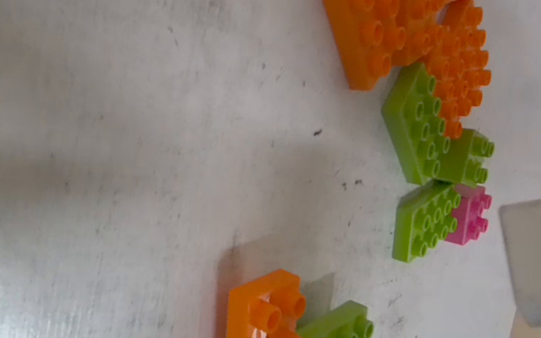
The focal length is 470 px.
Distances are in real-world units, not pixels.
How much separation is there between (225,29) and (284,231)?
8.5 centimetres

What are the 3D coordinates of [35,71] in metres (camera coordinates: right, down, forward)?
(-0.057, -0.022, 0.104)

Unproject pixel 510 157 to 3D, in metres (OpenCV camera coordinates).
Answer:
(0.204, -0.007, 0.485)

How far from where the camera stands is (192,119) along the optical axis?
151mm

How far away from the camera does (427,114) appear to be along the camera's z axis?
0.277 m

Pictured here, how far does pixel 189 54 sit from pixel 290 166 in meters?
0.072

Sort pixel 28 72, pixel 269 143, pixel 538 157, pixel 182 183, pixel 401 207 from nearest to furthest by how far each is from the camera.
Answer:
1. pixel 28 72
2. pixel 182 183
3. pixel 269 143
4. pixel 401 207
5. pixel 538 157

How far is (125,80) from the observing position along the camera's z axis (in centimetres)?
12.7

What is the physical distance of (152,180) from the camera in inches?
5.53

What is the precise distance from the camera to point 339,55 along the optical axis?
0.217 m

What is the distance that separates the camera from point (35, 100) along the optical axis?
0.105m

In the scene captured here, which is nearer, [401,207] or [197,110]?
[197,110]

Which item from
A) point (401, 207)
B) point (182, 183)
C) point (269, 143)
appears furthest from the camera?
point (401, 207)

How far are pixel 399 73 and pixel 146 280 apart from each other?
0.178 metres

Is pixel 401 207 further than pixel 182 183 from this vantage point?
Yes

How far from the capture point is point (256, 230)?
18.8 centimetres

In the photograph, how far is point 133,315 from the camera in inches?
5.59

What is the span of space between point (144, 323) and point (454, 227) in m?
0.247

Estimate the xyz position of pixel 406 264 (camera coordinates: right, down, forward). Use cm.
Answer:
(8.1, 5.9, 32.7)

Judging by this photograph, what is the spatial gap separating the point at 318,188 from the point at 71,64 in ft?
0.438

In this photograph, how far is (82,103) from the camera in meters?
0.116

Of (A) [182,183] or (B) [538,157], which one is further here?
(B) [538,157]

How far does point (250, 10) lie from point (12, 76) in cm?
8.9
